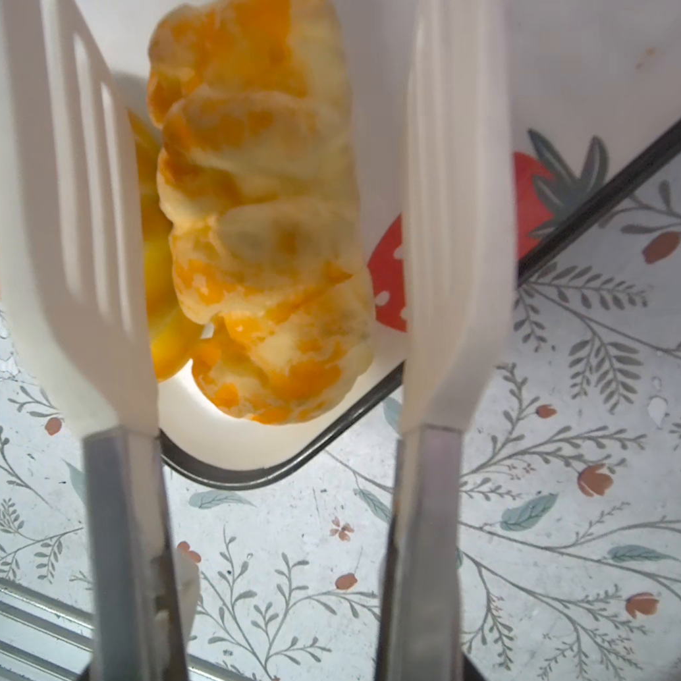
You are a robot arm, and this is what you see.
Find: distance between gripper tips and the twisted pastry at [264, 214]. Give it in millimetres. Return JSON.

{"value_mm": 92}

